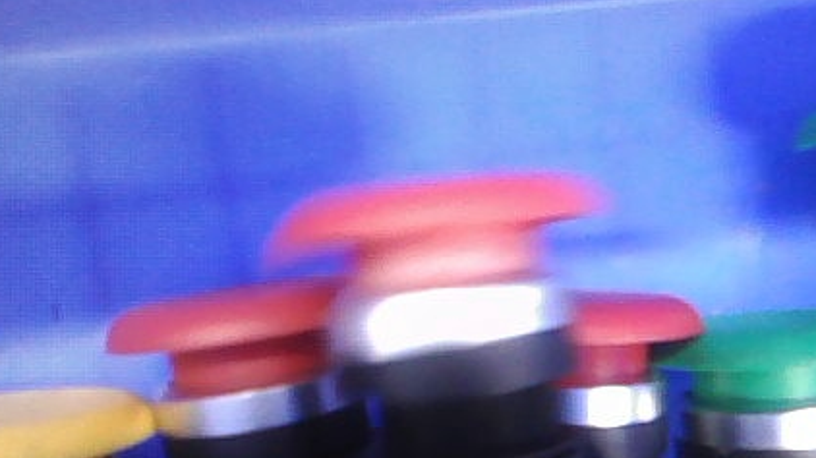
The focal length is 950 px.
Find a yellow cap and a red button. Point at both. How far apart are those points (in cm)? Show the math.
Yellow cap: at (14, 443), depth ≈ 11.7 cm
Red button: at (256, 337), depth ≈ 12.0 cm
Difference across the image ≈ 3.1 cm
Depth difference = 12.0 − 11.7 = 0.3 cm
Distance = √(difference across the image² + depth difference²) = √(3.1² + 0.3²) = 3.1 cm
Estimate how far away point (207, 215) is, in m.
0.15
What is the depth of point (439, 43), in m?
0.16
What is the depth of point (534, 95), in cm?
16.2
